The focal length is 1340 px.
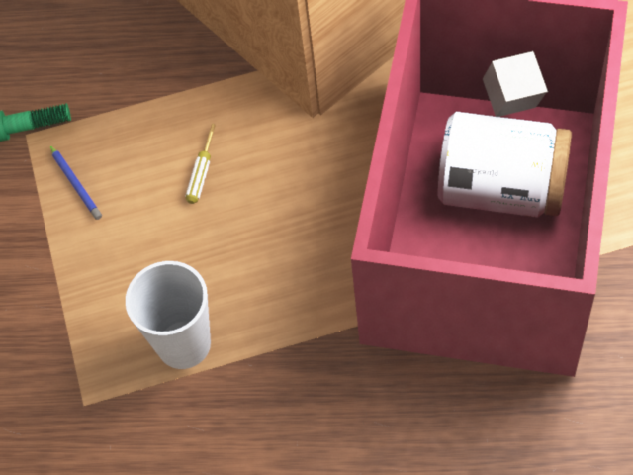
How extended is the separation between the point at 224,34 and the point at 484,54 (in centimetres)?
28.9

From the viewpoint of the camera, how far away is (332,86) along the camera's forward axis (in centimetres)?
136.1

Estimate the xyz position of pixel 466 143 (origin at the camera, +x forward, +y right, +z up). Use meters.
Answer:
(1.246, 0.139, 0.087)

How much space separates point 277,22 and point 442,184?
223 millimetres

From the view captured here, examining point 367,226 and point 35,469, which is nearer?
point 367,226

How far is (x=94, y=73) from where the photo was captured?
4.692ft

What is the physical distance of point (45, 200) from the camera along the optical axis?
1.357 m

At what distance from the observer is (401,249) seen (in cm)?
129.7

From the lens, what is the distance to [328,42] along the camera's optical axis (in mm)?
1298

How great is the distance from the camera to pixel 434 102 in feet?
4.519

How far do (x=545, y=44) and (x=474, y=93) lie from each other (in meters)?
0.115

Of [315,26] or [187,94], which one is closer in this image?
[315,26]

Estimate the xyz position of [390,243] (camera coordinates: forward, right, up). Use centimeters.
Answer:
(129.4, 7.1, -0.6)

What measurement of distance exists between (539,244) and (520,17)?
0.218 m

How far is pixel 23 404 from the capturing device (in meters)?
1.251

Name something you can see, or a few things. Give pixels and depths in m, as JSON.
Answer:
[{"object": "cube", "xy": [514, 84], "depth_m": 1.241}, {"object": "cup", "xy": [171, 309], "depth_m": 1.256}]

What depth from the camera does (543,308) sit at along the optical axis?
1.116 metres

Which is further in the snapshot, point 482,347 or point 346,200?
point 346,200
